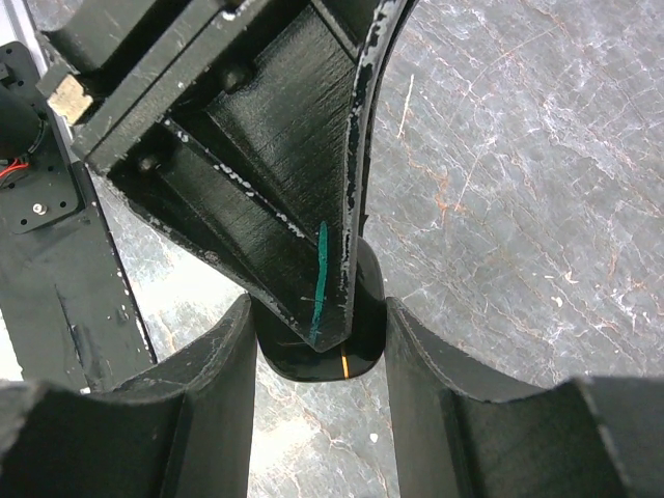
Report the depth value at pixel (253, 445).
Options: 226 mm | 146 mm | 541 mm | 349 mm

349 mm

whats closer to the camera pixel (632, 157) or pixel (412, 413)
Options: pixel (632, 157) | pixel (412, 413)

pixel (412, 413)

Give me the depth of pixel (472, 107).
Options: 1522 mm | 394 mm | 774 mm | 2991 mm

394 mm

Along the optical axis, what's the offset from pixel (319, 134) to pixel (596, 317)?
Options: 50 mm | 87 mm | 150 mm | 260 mm

260 mm

Report the point-to-point distance between pixel (225, 322) and pixel (253, 445).
Options: 602 mm | 1297 mm | 2796 mm | 279 mm

279 mm

